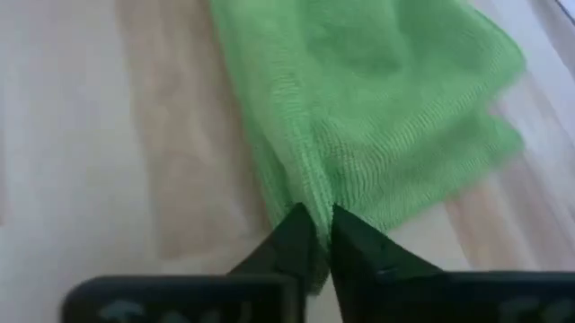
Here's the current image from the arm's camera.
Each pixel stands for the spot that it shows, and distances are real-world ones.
The estimated distance from the point at (181,269) to the point at (384,137) is 10cm.
The straight-line distance between the point at (136,117) and the point at (231,64) is 5cm.
Measured point to point, the point at (558,58) and the point at (471,53) are 14cm apart.
